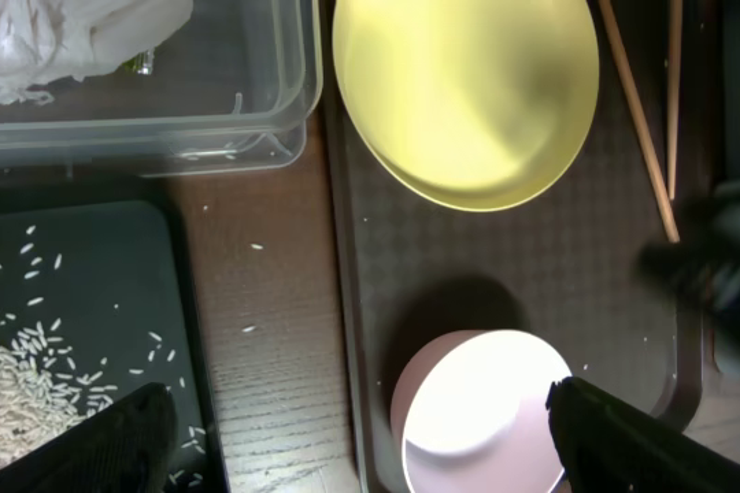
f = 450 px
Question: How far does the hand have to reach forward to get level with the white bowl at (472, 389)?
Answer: 14 centimeters.

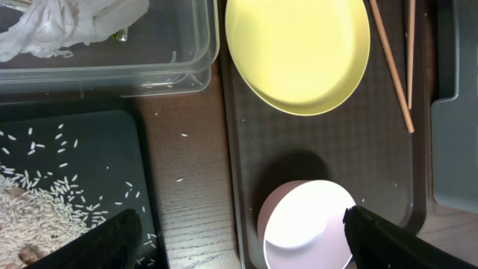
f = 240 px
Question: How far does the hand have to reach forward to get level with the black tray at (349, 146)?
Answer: 21 centimeters.

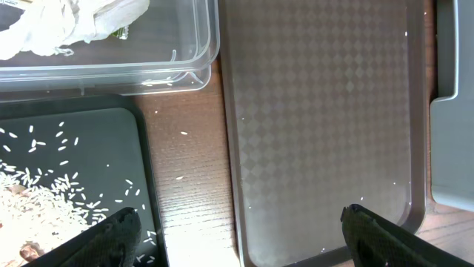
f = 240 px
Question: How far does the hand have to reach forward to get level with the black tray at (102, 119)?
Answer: 14 centimeters.

